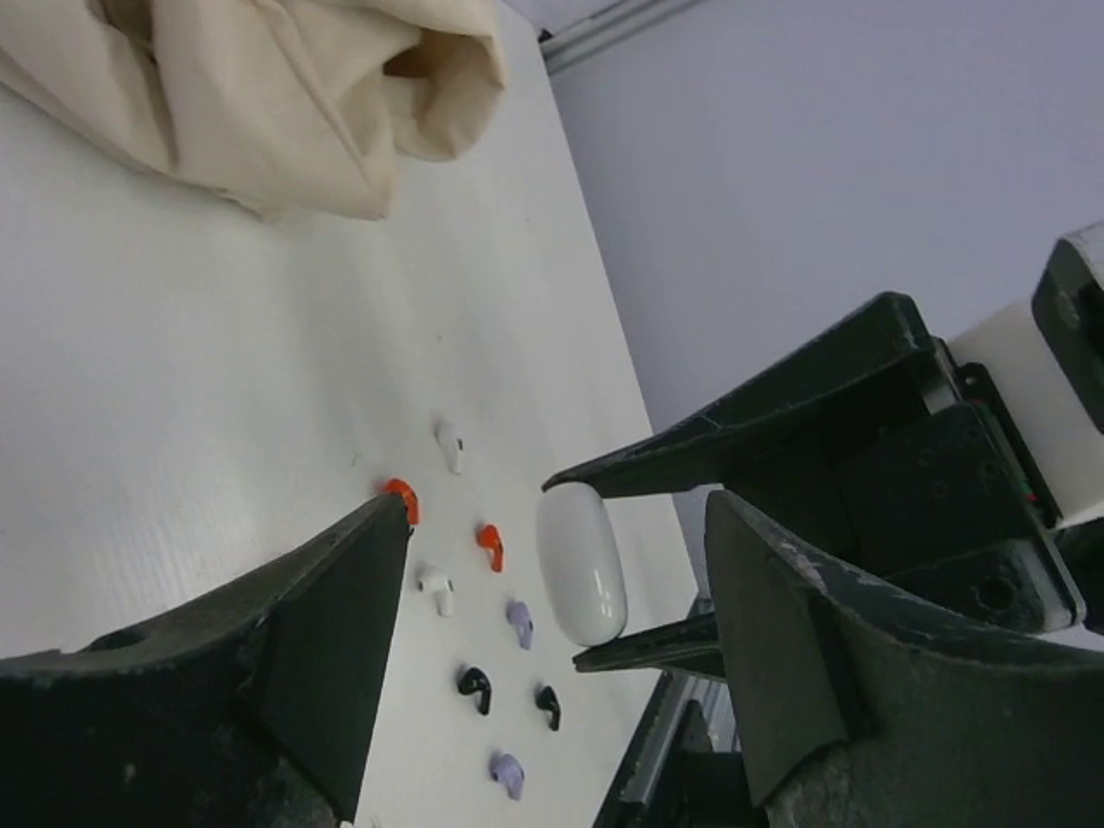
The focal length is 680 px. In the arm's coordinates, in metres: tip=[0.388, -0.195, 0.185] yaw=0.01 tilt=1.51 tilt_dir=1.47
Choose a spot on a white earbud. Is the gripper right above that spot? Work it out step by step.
White earbud: pixel (435, 582)
Going straight down, the gripper lands at: (100, 611)
Error right in the image: about 0.167 m
Error up in the image: about 0.057 m
Image right, in the arm's axes = (cos(yaw), sin(yaw)) = (cos(0.01), sin(0.01)) = (1.000, 0.010)
Image up, in the arm's axes = (-sin(yaw), cos(yaw)) = (-0.010, 1.000)
Move = error right * image right + error up * image up = 0.167 * (1.000, 0.010) + 0.057 * (-0.010, 1.000) = (0.166, 0.059) m
Goal = tip + move = (0.388, -0.195) + (0.166, 0.059) = (0.554, -0.136) m
Length of the move = sqrt(0.166^2 + 0.059^2) = 0.176 m
Lined up (within 0.02 m)? 0.176 >= 0.02, so no
